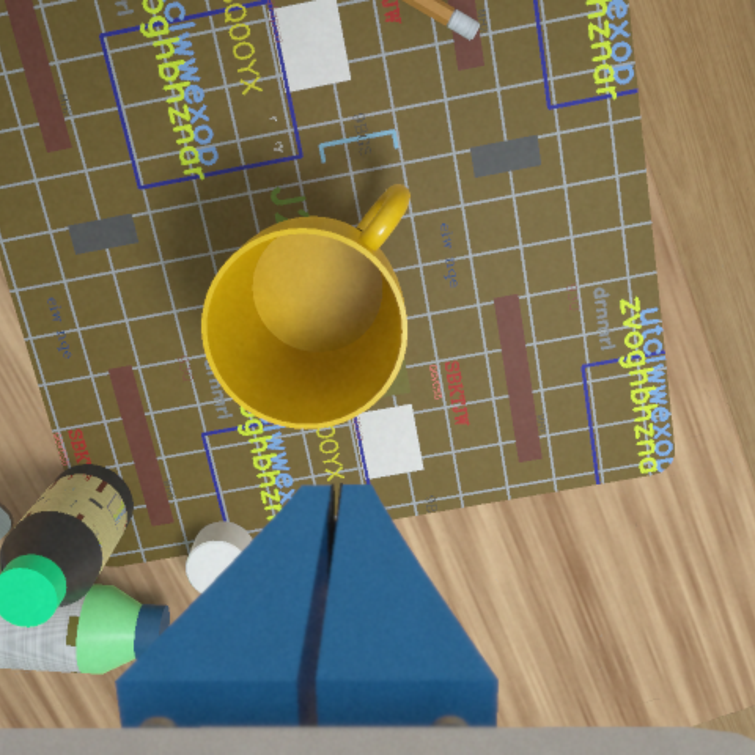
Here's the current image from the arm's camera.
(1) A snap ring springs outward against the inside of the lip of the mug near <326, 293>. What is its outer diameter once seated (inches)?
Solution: 3.2 inches
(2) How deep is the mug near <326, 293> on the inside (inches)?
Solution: 3.7 inches
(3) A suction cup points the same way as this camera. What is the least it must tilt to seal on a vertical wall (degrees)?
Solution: 74 degrees
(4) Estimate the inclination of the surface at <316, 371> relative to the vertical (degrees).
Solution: 8 degrees
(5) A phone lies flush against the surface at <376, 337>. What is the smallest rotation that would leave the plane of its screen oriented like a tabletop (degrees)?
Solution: 81 degrees
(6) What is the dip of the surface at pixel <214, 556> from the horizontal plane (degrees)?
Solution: 0 degrees
